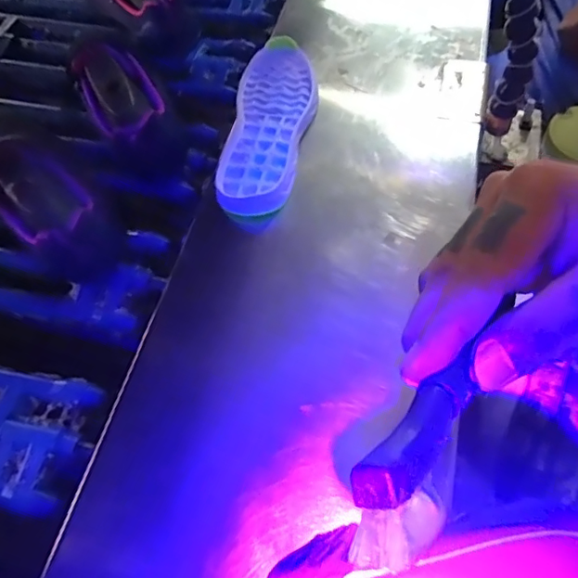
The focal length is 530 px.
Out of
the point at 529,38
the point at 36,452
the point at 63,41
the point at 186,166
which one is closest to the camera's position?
the point at 529,38

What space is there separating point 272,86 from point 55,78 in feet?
0.920

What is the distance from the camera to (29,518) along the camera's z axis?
1.385 ft

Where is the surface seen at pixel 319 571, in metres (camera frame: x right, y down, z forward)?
(0.009, 0.073, 0.154)

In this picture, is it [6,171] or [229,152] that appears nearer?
[6,171]

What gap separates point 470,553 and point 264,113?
1.449 ft

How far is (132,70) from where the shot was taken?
0.507 metres

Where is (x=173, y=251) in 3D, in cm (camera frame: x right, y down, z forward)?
(-10.4, -3.9, 50.4)

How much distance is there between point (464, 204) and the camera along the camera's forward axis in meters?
0.443

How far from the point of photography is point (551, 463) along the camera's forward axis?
1.400 ft

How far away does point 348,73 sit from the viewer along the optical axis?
532 millimetres

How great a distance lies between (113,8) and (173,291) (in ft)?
1.153

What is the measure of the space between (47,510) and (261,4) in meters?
0.587

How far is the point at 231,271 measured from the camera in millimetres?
581

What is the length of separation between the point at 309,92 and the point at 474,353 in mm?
396

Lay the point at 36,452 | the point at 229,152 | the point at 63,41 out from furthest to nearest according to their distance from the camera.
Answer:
the point at 63,41
the point at 229,152
the point at 36,452

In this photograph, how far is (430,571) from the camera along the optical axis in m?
0.149

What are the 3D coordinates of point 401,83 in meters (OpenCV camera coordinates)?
(0.116, -0.213, 0.511)

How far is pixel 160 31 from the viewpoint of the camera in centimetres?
58.0

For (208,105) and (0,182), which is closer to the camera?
(0,182)

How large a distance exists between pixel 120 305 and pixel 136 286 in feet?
0.070

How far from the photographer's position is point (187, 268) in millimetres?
559

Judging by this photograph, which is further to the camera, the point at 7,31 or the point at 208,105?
the point at 7,31
